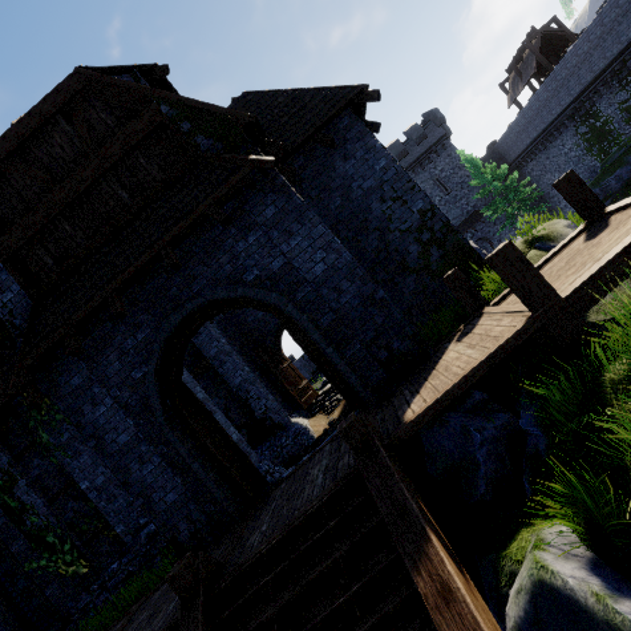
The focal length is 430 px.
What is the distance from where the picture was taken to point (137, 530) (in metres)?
11.6

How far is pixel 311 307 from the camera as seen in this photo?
834 centimetres

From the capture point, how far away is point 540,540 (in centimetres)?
375

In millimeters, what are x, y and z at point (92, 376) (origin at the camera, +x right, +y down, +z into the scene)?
(-4413, 1199, 8727)

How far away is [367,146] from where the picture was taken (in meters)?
11.2

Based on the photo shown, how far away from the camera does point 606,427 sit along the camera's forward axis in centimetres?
376

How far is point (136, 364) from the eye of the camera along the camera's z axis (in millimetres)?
8690

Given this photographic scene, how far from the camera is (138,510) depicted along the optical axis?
38.0ft

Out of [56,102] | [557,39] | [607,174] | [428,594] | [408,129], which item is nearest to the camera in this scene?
[428,594]

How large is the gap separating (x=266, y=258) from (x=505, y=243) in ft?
15.1

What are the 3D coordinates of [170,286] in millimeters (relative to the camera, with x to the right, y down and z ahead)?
(-2864, -596, 8627)

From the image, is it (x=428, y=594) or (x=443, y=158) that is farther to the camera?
(x=443, y=158)

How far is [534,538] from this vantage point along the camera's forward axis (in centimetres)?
390

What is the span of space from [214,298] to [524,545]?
20.8ft

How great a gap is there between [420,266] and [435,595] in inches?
332

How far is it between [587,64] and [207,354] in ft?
101

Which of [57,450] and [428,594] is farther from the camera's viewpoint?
[57,450]

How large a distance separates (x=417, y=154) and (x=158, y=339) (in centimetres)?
4019

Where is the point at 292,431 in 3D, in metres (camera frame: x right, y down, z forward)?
(-0.84, 4.42, 16.49)

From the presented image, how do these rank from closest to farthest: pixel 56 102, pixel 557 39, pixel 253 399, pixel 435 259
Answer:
pixel 56 102, pixel 435 259, pixel 253 399, pixel 557 39

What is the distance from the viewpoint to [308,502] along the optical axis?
19.5ft

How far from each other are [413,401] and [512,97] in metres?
40.0

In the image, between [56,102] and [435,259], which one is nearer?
[56,102]
